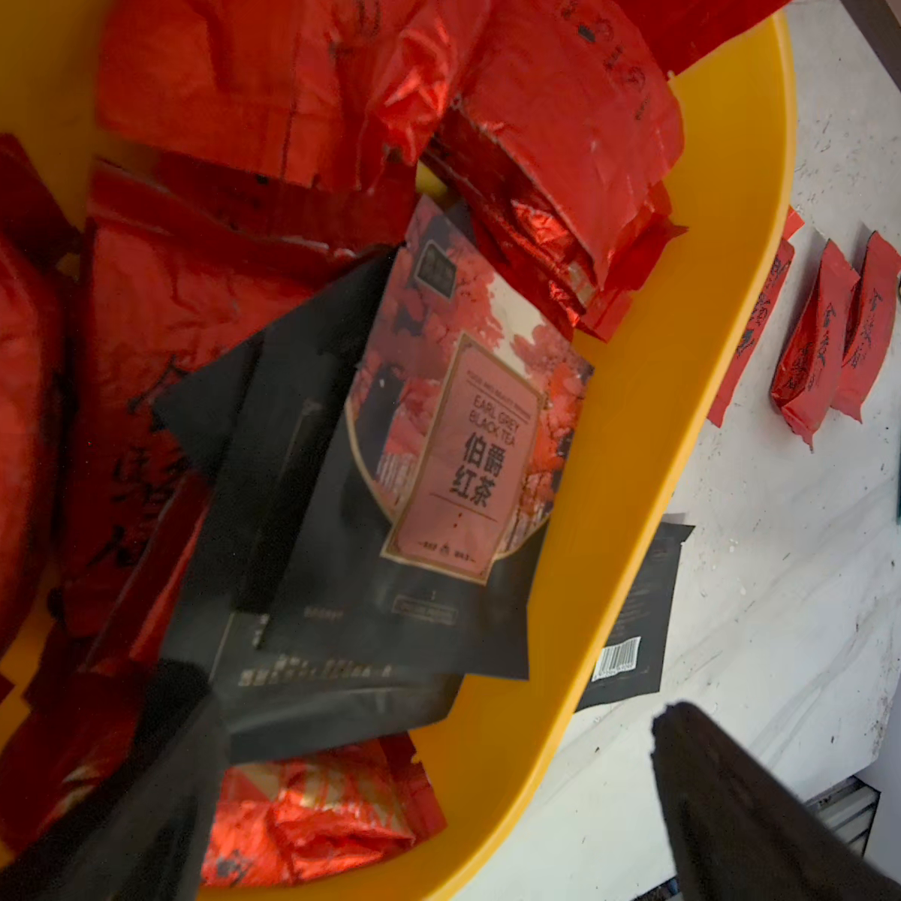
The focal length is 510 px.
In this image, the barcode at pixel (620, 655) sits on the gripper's right.
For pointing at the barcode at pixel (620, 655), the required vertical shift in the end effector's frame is down.
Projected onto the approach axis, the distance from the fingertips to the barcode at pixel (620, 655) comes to 11.8 cm.
